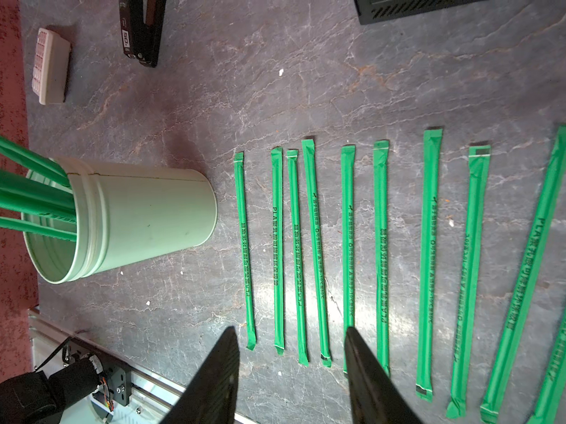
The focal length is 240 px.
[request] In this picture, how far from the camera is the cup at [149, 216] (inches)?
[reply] 9.8in from the camera.
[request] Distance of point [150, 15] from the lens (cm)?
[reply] I'd estimate 34.6cm.
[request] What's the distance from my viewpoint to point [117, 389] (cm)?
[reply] I'd say 45.1cm.
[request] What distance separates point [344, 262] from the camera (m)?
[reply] Around 0.258m.
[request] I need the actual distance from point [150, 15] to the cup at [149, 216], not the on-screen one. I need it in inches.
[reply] They're about 11.4in apart.
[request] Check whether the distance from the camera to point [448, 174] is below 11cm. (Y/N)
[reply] N.
